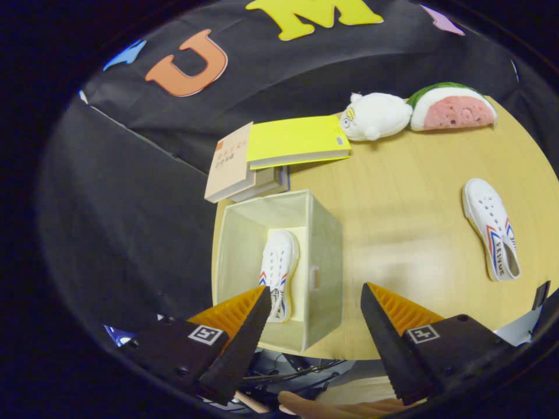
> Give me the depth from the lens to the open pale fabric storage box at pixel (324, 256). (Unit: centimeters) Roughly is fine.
27 cm
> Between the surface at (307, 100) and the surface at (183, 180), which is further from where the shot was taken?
The surface at (183, 180)
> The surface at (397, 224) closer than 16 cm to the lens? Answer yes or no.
No
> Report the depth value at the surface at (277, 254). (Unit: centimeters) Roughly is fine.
40 cm
